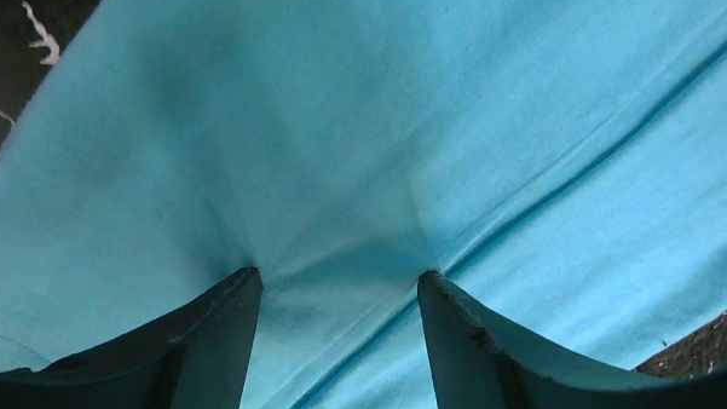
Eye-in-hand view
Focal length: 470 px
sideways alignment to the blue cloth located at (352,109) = Right 0.5 centimetres
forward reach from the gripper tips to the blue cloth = 2.2 centimetres
